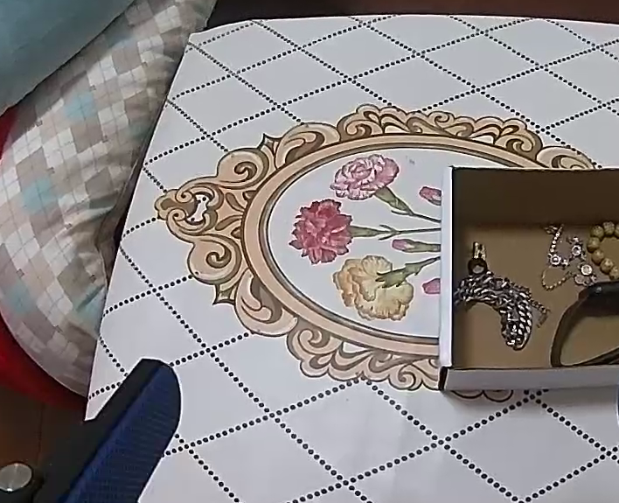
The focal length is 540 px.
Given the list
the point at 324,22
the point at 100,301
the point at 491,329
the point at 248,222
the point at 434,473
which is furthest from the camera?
the point at 324,22

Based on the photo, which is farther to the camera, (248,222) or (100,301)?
(100,301)

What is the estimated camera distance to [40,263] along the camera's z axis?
0.408 metres

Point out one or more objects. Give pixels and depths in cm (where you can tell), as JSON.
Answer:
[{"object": "cardboard box", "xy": [584, 366]}, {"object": "thin necklace", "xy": [559, 263]}, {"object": "patterned table", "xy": [356, 488], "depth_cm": 30.8}, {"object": "silver chain", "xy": [501, 300]}]

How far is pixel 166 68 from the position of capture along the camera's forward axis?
0.511 metres

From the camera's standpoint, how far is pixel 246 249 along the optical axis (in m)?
0.388

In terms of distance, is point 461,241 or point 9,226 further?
point 9,226

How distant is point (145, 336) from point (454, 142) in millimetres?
272

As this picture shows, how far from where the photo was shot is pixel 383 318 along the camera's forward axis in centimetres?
34.8

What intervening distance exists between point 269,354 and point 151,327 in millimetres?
92

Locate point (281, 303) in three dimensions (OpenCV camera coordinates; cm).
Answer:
(-2.0, 3.6, 36.6)

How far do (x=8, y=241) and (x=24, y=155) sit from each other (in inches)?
3.05

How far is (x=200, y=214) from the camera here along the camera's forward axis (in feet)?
1.336

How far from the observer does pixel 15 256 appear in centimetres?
40.1

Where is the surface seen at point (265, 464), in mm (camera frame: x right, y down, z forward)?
(-31, 136, 324)

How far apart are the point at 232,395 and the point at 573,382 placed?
216 millimetres

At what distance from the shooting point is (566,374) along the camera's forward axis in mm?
261

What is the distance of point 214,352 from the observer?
1.183 feet
